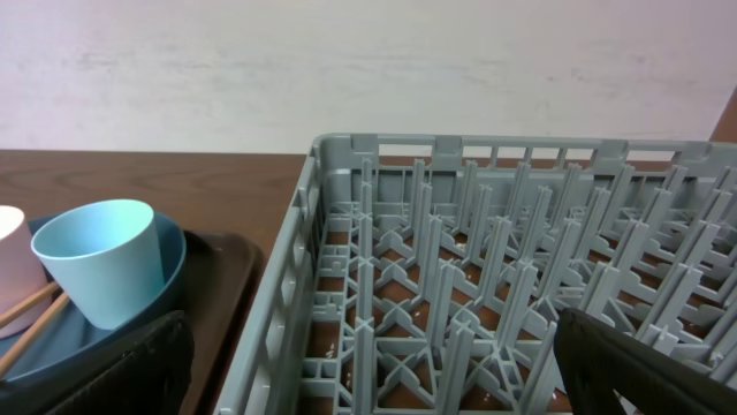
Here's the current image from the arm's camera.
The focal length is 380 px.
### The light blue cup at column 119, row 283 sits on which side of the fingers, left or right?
left

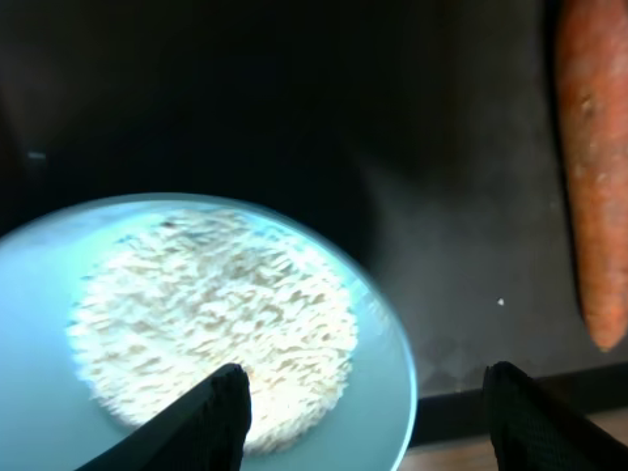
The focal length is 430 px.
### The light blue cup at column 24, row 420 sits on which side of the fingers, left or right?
left

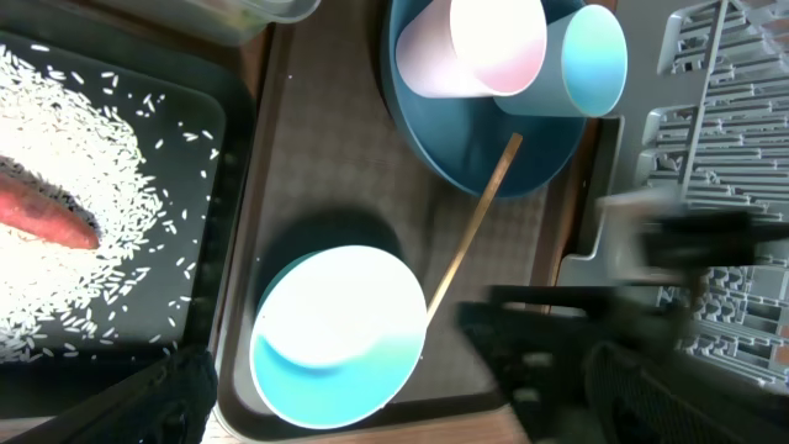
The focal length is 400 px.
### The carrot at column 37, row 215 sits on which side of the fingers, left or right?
left

